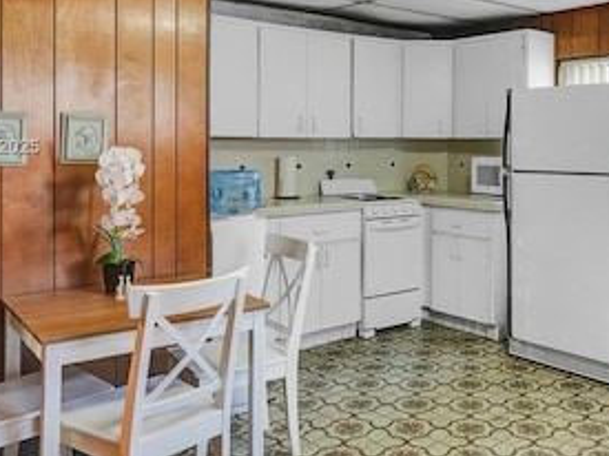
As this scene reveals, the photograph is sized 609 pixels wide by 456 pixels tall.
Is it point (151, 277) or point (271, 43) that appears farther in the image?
point (271, 43)

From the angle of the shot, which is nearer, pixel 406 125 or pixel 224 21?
pixel 224 21

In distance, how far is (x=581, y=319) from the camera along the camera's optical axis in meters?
3.84

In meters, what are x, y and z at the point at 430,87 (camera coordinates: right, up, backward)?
(1.04, 1.15, -5.40)

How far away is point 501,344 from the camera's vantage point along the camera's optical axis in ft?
15.2

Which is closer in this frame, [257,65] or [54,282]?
[54,282]

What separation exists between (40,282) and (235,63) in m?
2.07

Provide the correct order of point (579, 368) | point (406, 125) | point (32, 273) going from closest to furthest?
1. point (32, 273)
2. point (579, 368)
3. point (406, 125)

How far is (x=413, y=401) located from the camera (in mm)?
3761

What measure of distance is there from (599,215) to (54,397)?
9.08 feet

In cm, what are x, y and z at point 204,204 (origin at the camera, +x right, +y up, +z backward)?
(-46, 13, -360)

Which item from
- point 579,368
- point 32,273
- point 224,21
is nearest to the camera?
point 32,273

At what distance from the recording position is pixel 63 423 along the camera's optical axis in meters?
2.63

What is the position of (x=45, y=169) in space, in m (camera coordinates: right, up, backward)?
(-1.06, 0.27, -3.21)

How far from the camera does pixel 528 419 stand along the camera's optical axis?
3.40 meters

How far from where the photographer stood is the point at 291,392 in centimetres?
323

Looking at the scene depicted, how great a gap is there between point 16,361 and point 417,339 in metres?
2.62

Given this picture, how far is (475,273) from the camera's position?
4772 mm

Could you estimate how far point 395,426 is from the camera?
11.4 feet

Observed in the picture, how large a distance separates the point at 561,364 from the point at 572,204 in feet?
3.29

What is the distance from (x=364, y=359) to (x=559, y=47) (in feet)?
8.82

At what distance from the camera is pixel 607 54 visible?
4395 millimetres

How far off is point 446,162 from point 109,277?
3.57 m
